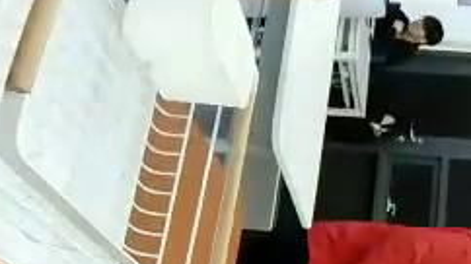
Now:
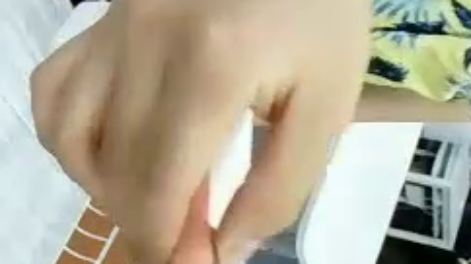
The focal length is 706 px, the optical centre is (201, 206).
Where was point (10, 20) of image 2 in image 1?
[75, 6]
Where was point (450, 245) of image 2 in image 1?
[362, 112]
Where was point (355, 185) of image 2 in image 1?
[301, 78]
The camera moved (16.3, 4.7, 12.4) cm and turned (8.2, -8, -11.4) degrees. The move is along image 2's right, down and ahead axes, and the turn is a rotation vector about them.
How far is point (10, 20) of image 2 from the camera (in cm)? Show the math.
In image 1: (75, 6)
Lens distortion: too large to triangulate
Estimated depth ≈ 56.5 cm
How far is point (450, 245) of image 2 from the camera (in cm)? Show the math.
In image 1: (362, 112)
Lens distortion: too large to triangulate
Estimated depth ≈ 481.1 cm
